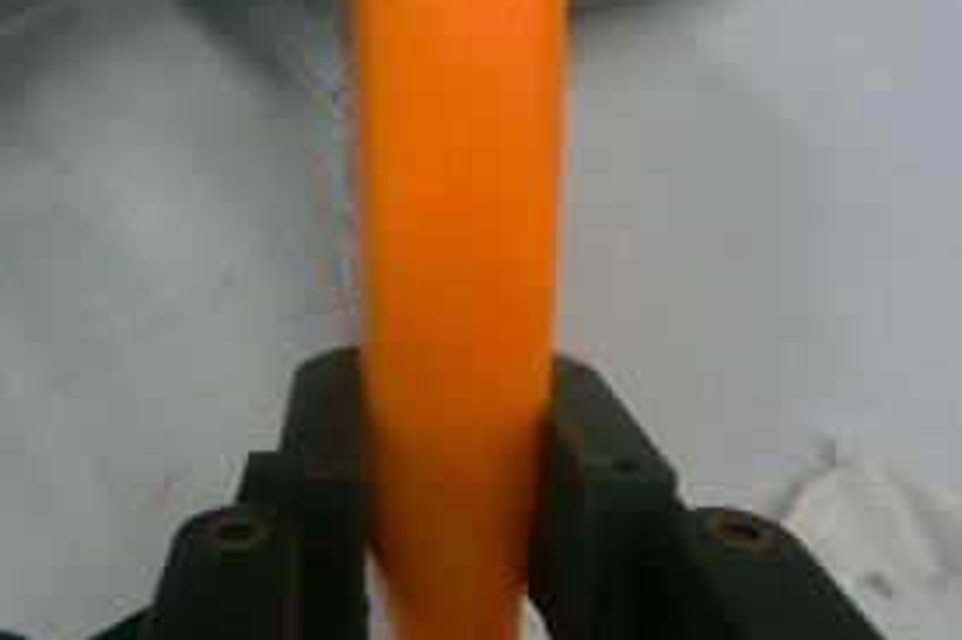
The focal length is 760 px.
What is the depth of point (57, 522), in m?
0.183
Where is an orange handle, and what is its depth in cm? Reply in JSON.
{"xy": [460, 12], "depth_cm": 7.8}
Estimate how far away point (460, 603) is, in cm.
9.3
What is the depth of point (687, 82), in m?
0.195
